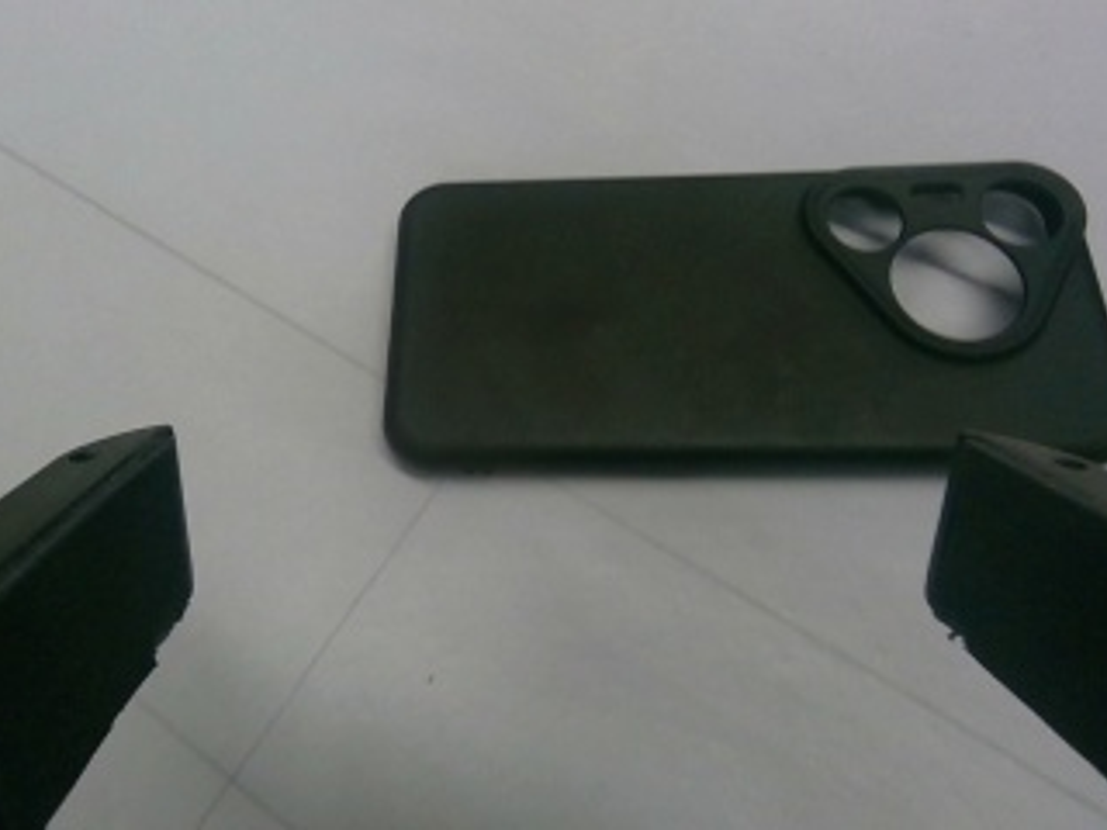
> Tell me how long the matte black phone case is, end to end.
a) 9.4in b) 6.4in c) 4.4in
b)
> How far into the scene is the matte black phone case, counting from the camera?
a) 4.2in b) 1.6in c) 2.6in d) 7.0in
d)
